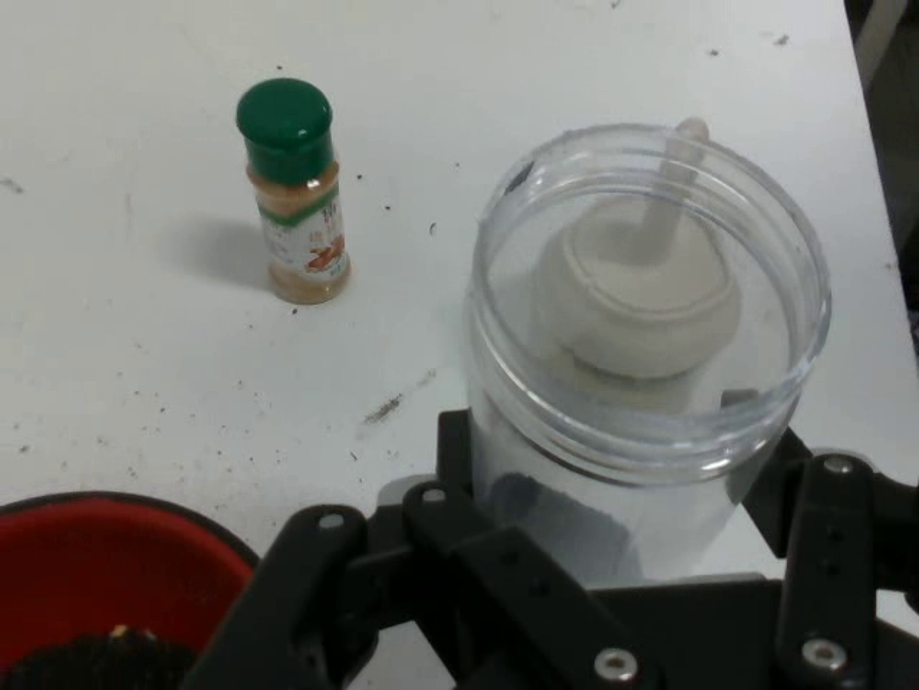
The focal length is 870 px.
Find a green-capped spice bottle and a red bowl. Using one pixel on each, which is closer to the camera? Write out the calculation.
Green-capped spice bottle: pixel (282, 114), depth ≈ 32.9 cm
Red bowl: pixel (94, 564), depth ≈ 29.3 cm
Comparison: 29.3 < 32.9
Closer: red bowl
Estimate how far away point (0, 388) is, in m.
0.37
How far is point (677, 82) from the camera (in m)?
0.51
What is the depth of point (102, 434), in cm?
36.3
